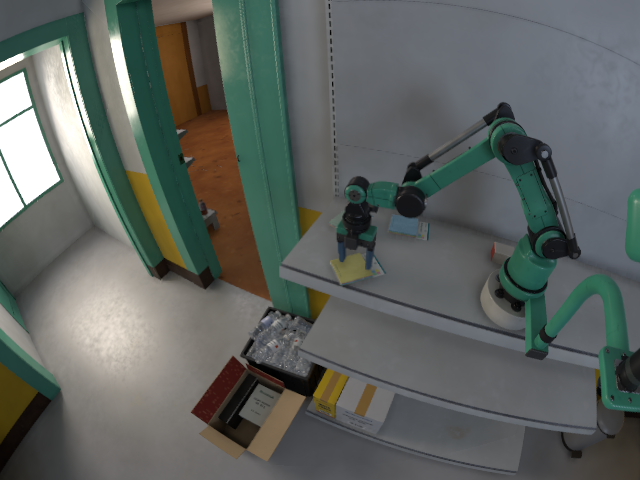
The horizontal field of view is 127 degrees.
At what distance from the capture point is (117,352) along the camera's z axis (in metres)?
1.672

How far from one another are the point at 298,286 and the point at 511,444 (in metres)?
1.469

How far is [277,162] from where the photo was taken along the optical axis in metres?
1.037

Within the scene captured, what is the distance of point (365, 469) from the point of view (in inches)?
44.88

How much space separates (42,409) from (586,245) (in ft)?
10.455

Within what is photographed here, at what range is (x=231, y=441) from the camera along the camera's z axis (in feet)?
3.651

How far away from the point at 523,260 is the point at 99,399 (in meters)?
2.365

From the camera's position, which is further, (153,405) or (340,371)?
(153,405)

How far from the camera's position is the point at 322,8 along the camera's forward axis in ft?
2.074

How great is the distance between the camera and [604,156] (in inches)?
17.12

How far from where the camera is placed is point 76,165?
7.245 ft

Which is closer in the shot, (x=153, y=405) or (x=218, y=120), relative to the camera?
(x=153, y=405)

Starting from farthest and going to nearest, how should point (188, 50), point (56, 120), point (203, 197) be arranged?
point (188, 50) → point (203, 197) → point (56, 120)

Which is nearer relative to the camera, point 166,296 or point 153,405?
point 153,405

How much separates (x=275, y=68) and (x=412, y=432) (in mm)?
1669

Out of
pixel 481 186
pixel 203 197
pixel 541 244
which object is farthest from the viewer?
pixel 203 197

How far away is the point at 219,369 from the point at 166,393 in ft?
1.320

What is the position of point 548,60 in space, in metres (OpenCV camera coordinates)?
(0.495, -0.389, 0.398)

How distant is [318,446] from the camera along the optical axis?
1.257 meters

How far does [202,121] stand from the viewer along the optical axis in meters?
6.104

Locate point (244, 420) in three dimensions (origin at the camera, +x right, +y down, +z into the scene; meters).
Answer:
(-0.426, 1.019, 1.371)

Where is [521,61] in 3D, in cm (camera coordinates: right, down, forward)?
(43.9, -38.9, 43.5)

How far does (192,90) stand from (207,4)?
2740mm
